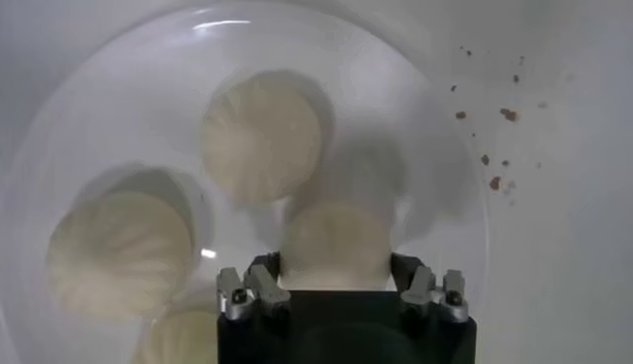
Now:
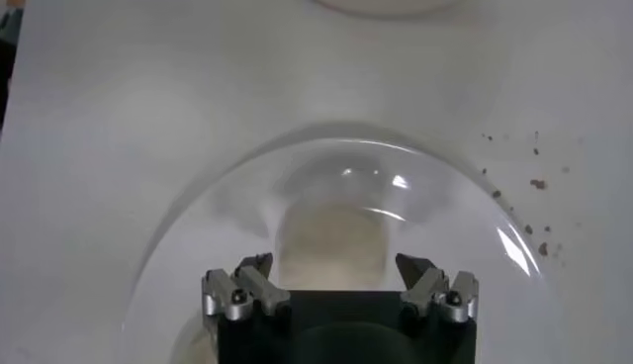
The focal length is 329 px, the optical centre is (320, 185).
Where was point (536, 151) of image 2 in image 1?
[516, 79]
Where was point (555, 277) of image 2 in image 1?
[500, 214]
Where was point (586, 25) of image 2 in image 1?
out of view
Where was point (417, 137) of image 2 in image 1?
[387, 36]
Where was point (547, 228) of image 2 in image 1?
[505, 163]
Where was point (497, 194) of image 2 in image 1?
[462, 115]
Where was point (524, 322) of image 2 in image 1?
[455, 250]
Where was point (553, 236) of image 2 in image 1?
[509, 172]
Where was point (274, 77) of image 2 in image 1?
out of view
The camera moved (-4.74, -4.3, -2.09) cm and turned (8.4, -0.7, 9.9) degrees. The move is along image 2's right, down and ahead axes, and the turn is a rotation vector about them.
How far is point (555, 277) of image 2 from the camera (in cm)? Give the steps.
In image 1: (500, 214)
Lens distortion: small
Without the rotation = (500, 214) rotated by (-8.4, 0.7, -9.9) degrees = (515, 231)
Parallax in y = 231 − 277 = -46 px
Pixels from centre = 231 − 185 = 46 px
Depth = (focal length × move down − pixels from centre × move ahead) ÷ parallax = (329 × (-4.3) − 46 × (-2.09)) ÷ (-46) = (-1414.7 − (-96.14)) ÷ (-46) = -1318.56 ÷ (-46) = 28.7 cm
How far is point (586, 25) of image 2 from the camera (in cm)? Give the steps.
In image 1: out of view, so can't triangulate
Estimated depth ≈ 32.1 cm
